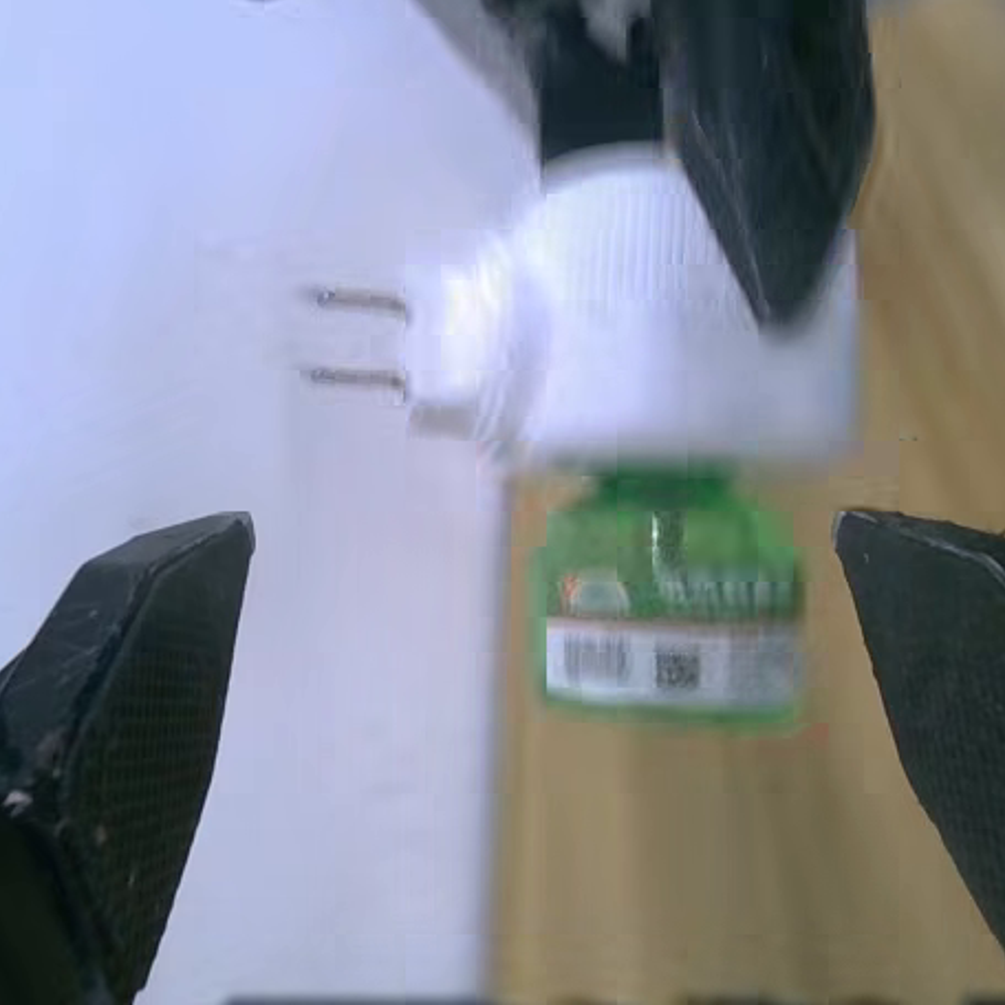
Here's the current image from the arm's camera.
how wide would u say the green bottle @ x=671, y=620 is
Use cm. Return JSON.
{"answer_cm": 3.4}
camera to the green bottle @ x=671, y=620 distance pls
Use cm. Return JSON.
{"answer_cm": 10.8}
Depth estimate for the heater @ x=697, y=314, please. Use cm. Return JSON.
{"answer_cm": 10.5}
